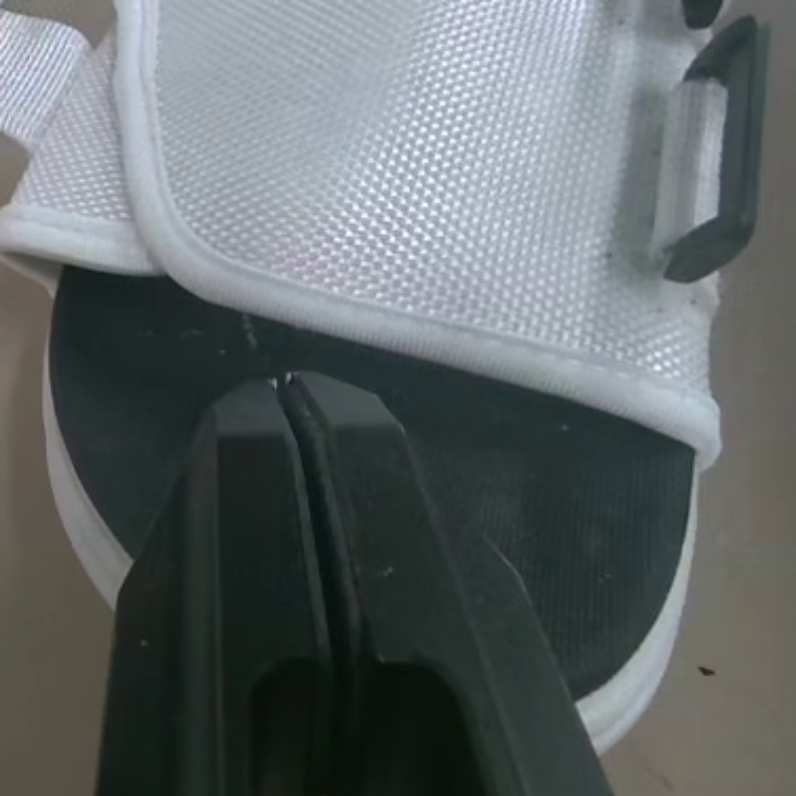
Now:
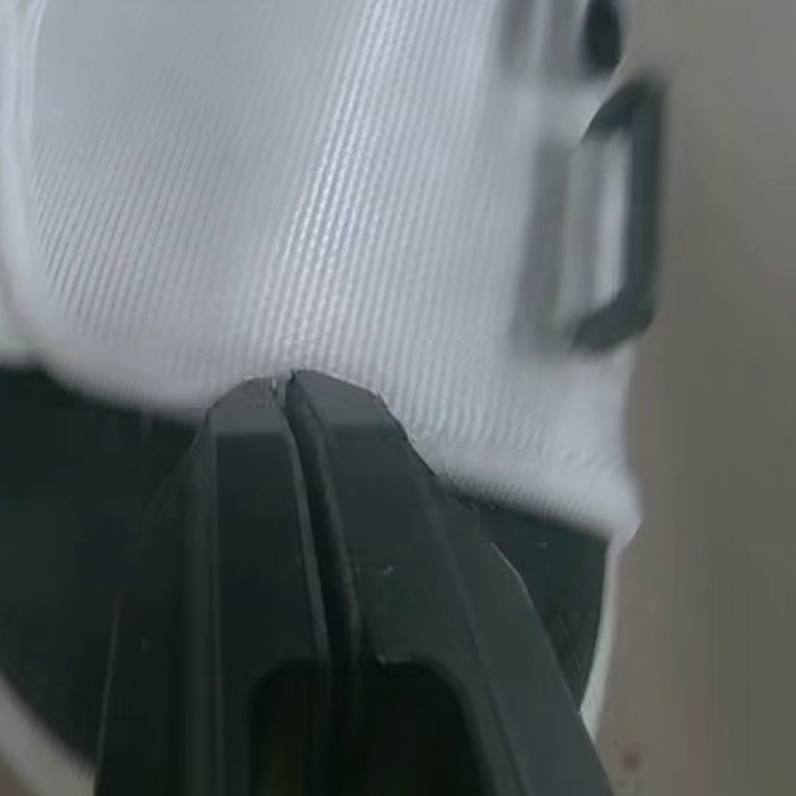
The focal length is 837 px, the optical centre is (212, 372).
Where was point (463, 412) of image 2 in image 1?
[551, 326]
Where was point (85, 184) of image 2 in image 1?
[201, 117]
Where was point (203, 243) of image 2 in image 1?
[311, 170]
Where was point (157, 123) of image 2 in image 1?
[267, 65]
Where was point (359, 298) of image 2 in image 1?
[456, 221]
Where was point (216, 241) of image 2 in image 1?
[323, 168]
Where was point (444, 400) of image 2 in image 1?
[533, 314]
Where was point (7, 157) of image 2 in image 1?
[129, 92]
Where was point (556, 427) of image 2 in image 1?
[638, 342]
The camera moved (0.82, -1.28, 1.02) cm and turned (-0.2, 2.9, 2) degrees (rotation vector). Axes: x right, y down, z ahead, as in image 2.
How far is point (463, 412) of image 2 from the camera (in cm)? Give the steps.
Same point in image 1: (551, 326)
Lens distortion: small
Without the rotation = (551, 326) rotated by (0.2, -2.9, -2) degrees = (501, 313)
Shift in y = 313 - 412 = -99 px
Pixels from centre = 313 - 372 = -59 px
Depth = (focal length * move down - pixels from centre * move ahead) / shift = (837 * (-1.28) - (-59) * 1.02) / (-99) = (-1071.36 - (-60.18)) / (-99) = -1011.18 / (-99) = 10.2 cm
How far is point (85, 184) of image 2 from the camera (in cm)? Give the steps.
Same point in image 1: (201, 117)
Lens distortion: small
Without the rotation = (201, 117) rotated by (0.2, -2.9, -2) degrees = (150, 115)
Shift in y = 115 - 184 = -69 px
Pixels from centre = 115 - 372 = -257 px
Depth = (focal length * move down - pixels from centre * move ahead) / shift = (837 * (-1.28) - (-257) * 1.02) / (-69) = (-1071.36 - (-262.14)) / (-69) = -809.22 / (-69) = 11.7 cm
